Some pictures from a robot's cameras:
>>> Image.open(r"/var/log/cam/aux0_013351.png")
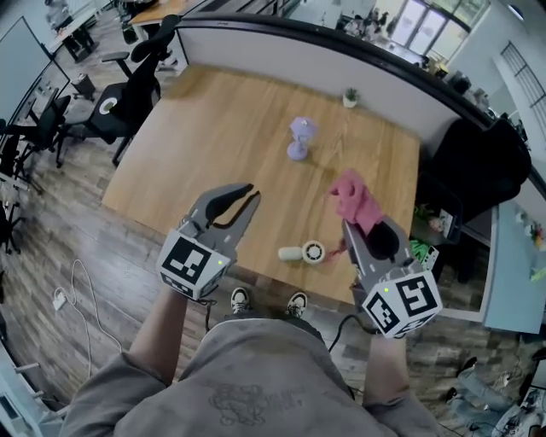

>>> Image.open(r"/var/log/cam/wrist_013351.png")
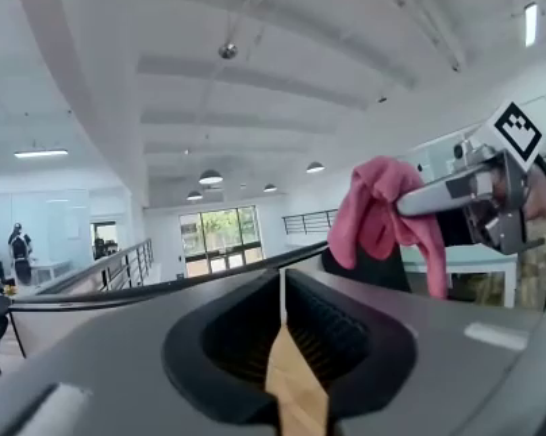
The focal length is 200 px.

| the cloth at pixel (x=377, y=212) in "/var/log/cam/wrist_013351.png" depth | 0.19 m |
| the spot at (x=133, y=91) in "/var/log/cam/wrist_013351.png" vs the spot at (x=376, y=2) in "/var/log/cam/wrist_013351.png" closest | the spot at (x=376, y=2) in "/var/log/cam/wrist_013351.png" |
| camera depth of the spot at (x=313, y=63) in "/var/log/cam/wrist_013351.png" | 2.98 m |
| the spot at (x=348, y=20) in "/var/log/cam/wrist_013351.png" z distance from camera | 1.93 m |
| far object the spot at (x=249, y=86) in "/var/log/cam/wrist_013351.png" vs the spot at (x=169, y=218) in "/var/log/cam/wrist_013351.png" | the spot at (x=169, y=218) in "/var/log/cam/wrist_013351.png" |
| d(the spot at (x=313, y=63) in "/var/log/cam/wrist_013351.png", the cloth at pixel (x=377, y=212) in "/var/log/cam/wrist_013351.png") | 3.99 m |
